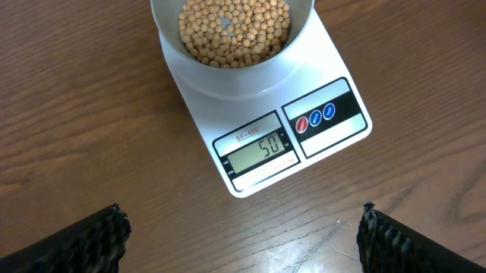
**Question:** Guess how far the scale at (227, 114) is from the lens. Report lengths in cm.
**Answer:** 23 centimeters

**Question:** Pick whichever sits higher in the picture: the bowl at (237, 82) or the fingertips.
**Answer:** the bowl at (237, 82)

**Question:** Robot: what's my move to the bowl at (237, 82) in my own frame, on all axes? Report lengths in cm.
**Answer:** 1 centimeter to the left, 2 centimeters up, 13 centimeters forward

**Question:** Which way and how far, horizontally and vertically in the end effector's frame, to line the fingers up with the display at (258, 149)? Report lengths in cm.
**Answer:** 1 centimeter right, 4 centimeters down

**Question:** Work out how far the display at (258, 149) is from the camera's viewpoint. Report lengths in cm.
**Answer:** 23 centimeters

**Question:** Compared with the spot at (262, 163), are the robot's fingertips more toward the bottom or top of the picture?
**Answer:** bottom

